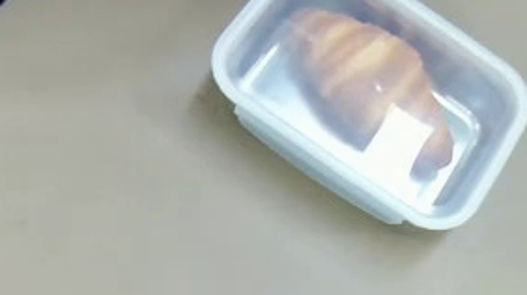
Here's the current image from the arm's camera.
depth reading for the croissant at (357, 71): 43.7 centimetres.
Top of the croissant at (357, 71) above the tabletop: 4.6 centimetres.
